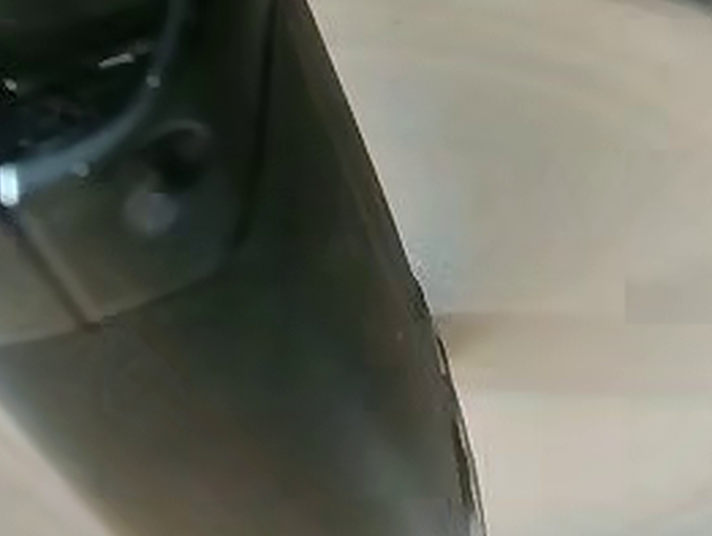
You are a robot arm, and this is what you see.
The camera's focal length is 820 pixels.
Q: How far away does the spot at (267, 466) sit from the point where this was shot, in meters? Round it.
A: about 0.07 m
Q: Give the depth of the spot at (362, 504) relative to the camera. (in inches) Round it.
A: about 3 in
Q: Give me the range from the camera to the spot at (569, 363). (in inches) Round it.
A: about 6 in
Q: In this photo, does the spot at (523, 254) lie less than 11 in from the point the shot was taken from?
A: yes
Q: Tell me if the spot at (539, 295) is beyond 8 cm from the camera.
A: yes
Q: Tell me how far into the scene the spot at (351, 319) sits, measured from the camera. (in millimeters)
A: about 63 mm
